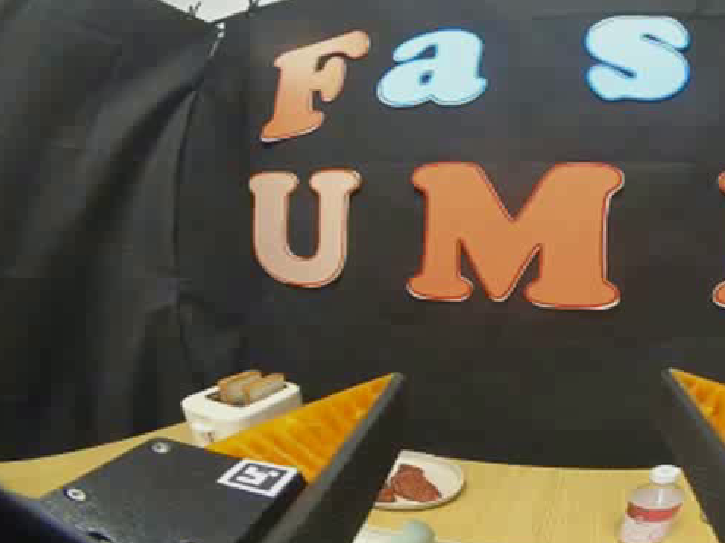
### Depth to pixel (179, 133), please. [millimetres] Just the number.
1120

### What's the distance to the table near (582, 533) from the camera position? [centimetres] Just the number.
52.0

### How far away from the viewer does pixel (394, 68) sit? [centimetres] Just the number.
87.1

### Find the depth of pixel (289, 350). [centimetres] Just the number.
103.4

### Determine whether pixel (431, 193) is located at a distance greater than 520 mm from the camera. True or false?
true

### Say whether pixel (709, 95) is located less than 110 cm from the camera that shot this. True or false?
true

